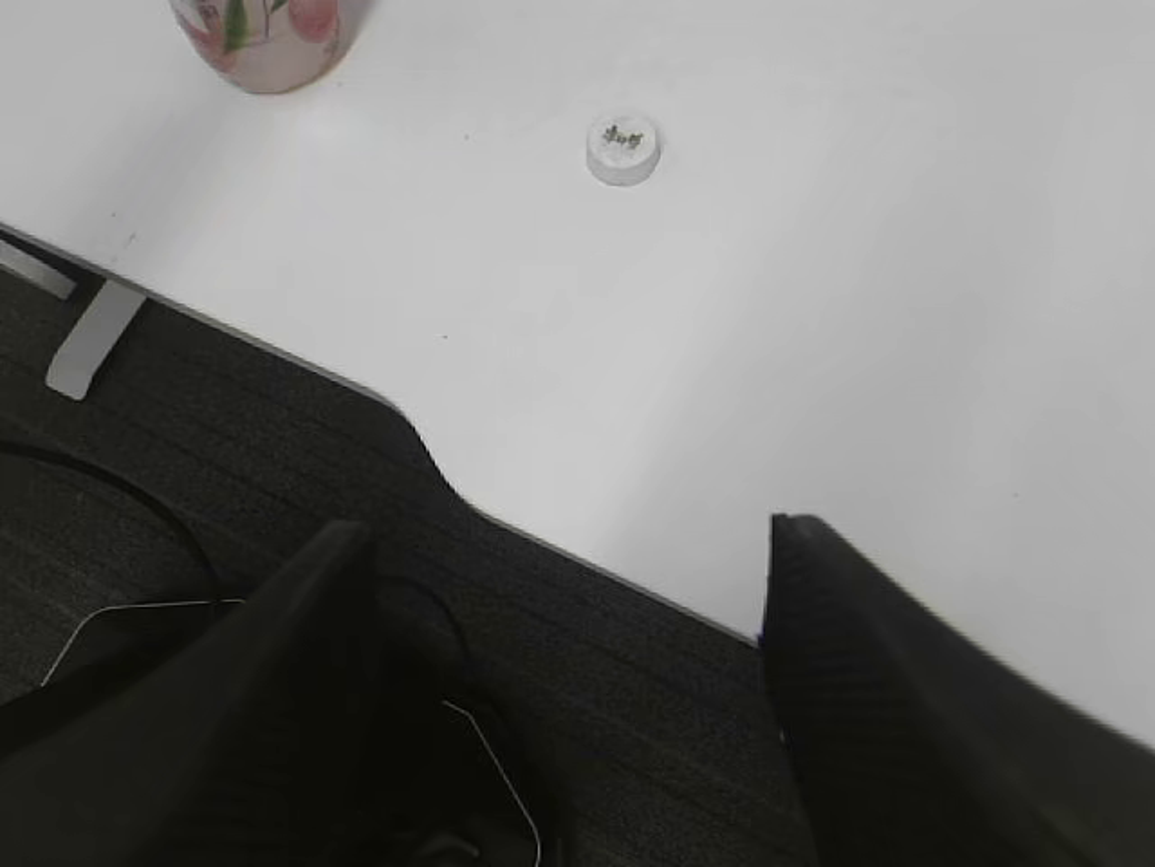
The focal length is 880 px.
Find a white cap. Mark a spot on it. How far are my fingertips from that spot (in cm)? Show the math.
Where the fingertips would meet: pixel (573, 586), depth ≈ 12.1 cm
White cap: pixel (623, 149), depth ≈ 36.1 cm
Forward = object depth − fingertip depth = 36.1 − 12.1 = 24.0 cm
Right of the fingertips ≈ 1.8 cm
Down from the fingertips ≈ -12.8 cm
Total distance = √(forward² + right² + down²) = √(24.0² + 1.8² + (-12.8)²) = 27.3 cm
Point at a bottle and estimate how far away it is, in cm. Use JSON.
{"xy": [271, 46], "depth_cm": 36.7}
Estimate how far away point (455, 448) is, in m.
0.337
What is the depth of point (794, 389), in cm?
33.7
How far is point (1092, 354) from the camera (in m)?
0.335
